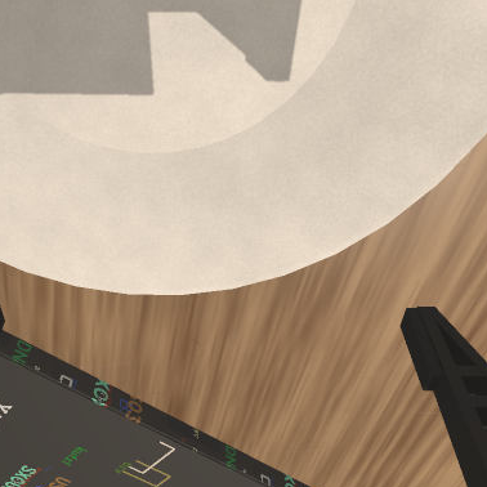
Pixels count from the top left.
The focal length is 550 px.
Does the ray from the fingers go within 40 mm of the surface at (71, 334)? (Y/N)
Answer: N
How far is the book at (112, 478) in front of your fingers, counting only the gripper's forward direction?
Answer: Roughly 56 mm ahead of the tips.
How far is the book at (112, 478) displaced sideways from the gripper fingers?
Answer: It's 41 mm left.
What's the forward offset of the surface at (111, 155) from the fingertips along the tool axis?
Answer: Estimated 76 mm.
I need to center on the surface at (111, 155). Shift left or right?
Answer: For the surface at (111, 155), it's left.
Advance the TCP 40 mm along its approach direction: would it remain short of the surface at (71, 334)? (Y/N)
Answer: Y
